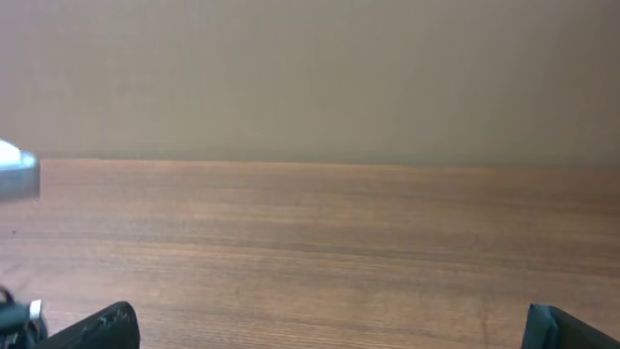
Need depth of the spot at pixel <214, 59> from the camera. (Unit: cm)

Around 63.0 cm.

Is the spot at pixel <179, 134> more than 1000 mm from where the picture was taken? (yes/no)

No.

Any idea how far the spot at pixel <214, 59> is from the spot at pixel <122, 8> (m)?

Close to 0.154 m.

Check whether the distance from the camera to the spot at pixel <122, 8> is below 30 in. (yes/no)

Yes.

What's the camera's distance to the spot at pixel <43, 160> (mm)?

Roughly 750 mm.

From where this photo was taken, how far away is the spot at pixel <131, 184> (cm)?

It's roughly 62.8 cm from the lens.

